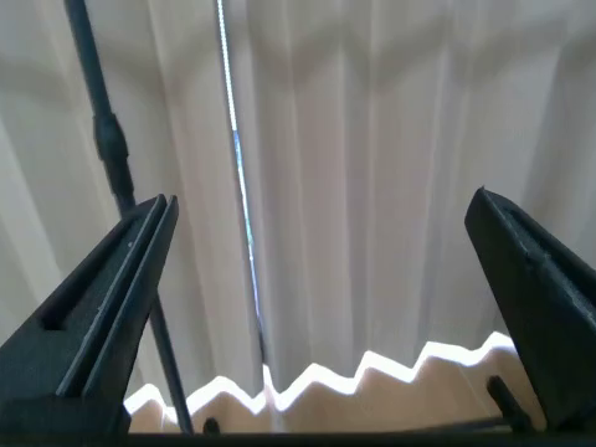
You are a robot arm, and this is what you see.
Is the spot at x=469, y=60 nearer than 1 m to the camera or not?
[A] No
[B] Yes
B
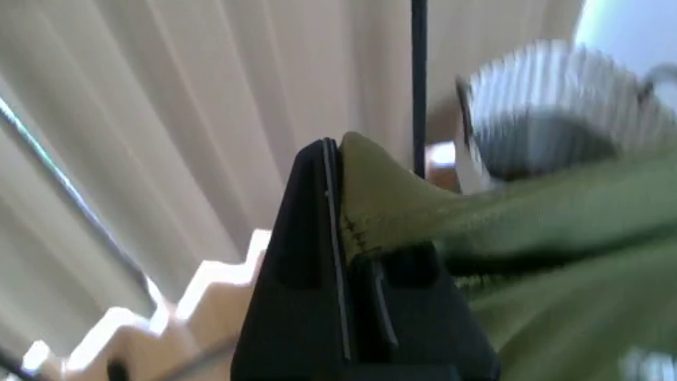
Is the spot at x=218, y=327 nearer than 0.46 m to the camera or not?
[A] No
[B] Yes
A
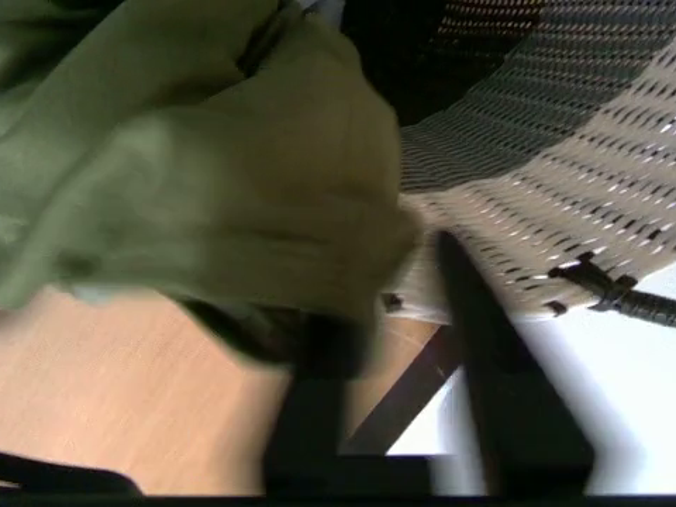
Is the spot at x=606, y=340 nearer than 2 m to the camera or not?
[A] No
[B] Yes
B
